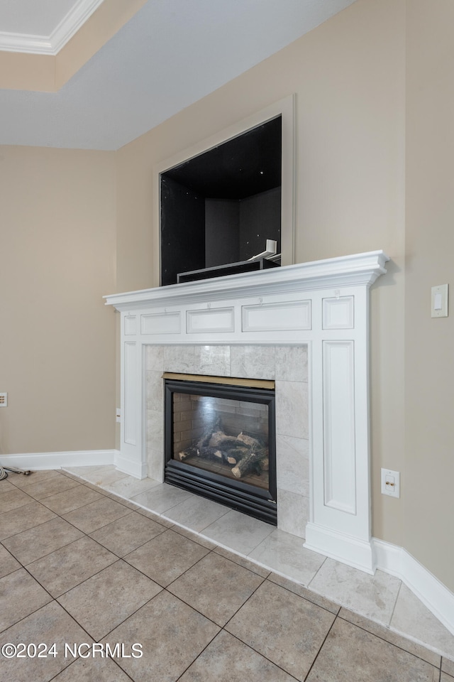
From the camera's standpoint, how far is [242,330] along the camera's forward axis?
204 cm

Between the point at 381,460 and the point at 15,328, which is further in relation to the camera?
the point at 15,328

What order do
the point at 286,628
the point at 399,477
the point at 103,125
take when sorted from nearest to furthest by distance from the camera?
the point at 286,628 < the point at 399,477 < the point at 103,125

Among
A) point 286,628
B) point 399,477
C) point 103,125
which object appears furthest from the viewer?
point 103,125

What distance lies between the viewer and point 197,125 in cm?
243

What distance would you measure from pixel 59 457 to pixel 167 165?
2605mm

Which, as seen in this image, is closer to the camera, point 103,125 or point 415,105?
point 415,105

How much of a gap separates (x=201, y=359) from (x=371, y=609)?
156 centimetres

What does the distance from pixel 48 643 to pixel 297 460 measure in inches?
50.7

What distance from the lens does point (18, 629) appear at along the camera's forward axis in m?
1.29

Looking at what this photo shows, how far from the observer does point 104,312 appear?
306 centimetres

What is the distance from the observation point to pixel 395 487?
158cm

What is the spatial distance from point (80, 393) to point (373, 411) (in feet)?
8.07

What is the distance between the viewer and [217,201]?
2689 mm

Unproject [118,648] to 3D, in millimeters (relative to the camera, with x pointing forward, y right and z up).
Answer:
(1202, -386, -1096)

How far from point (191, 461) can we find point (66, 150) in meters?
2.88

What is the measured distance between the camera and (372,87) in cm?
165

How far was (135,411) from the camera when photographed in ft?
9.00

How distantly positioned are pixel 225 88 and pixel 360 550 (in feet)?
9.26

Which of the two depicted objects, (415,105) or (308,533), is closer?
(415,105)

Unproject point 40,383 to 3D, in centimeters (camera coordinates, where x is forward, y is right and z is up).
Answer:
(298, -165, -38)

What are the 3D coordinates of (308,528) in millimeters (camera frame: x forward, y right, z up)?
(1767, 429, -983)

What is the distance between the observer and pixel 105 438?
3.04 meters
